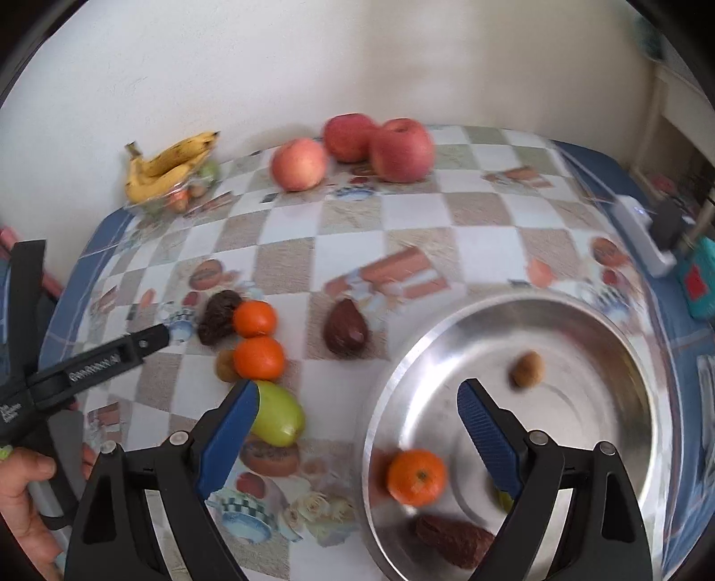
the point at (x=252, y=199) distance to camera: 13.5 in
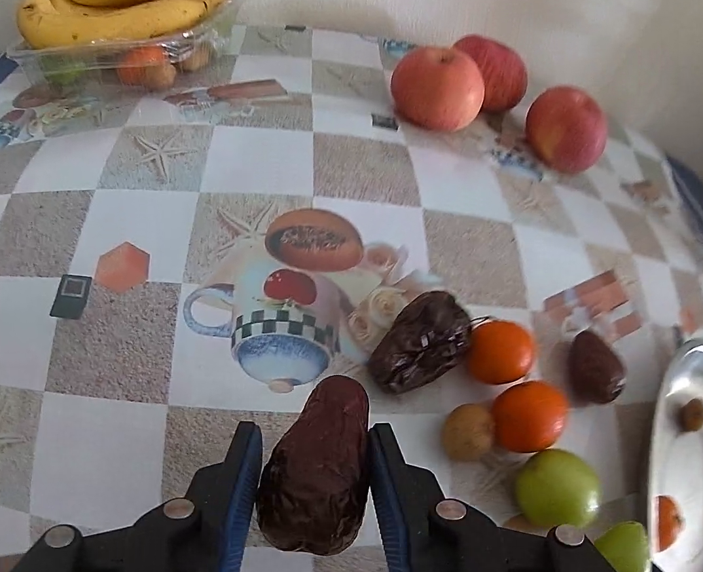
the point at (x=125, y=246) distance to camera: 7.7 in
